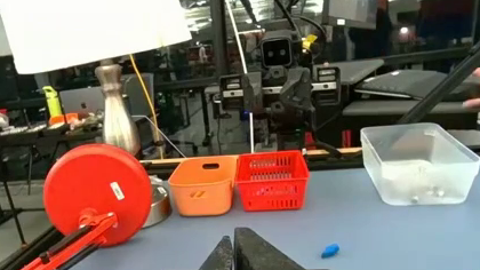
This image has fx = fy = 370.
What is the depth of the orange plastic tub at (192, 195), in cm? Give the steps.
True size ≈ 9.6 cm
Opposite edges: (172, 188), (234, 184)
Size in the image = √((234 − 172)² + (188 − 184)²) = 62 px
Depth = focal length × true size / size in the image = 370 × 9.6 / 62 = 57.3 cm
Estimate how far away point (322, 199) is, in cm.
59.5
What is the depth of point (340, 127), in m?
0.991
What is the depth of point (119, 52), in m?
0.433
